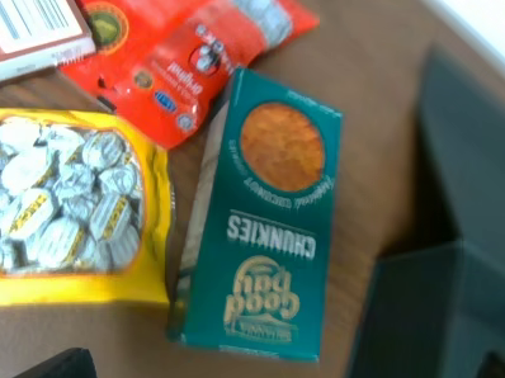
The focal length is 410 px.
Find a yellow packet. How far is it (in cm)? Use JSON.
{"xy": [23, 193], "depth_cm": 19.3}
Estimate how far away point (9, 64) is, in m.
0.202
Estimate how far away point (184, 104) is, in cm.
24.2
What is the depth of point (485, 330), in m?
0.359
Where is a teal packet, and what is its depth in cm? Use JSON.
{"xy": [251, 280], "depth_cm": 22.1}
